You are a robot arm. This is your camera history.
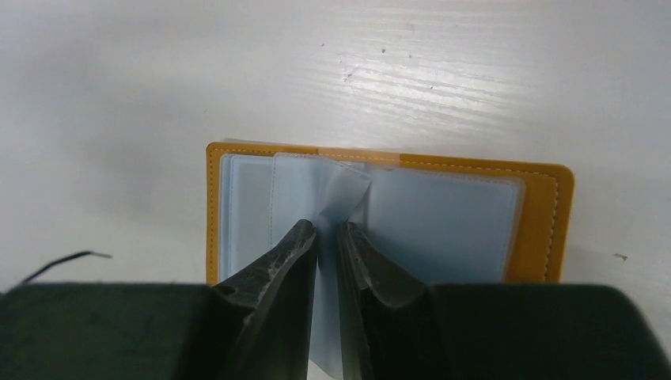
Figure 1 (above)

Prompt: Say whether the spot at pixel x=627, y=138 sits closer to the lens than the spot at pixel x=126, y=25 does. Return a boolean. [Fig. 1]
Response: True

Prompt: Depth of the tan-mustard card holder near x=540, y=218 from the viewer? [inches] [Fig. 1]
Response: 5.0 in or so.

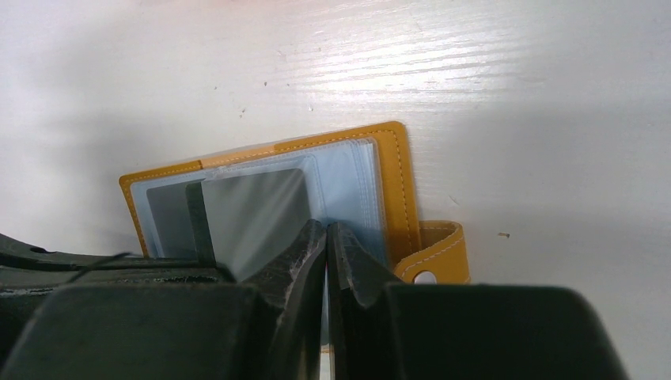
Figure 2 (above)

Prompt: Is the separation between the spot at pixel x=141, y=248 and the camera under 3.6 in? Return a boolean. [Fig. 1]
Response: False

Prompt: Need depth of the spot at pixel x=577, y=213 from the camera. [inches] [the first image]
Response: It's roughly 5.0 in from the lens.

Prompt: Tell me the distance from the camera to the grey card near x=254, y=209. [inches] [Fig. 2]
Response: 6.3 in.

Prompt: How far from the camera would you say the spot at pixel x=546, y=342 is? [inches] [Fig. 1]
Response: Approximately 1.2 in.

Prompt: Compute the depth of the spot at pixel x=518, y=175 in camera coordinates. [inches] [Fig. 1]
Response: Close to 5.1 in.

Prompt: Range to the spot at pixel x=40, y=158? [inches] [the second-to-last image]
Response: Depth: 9.3 in.

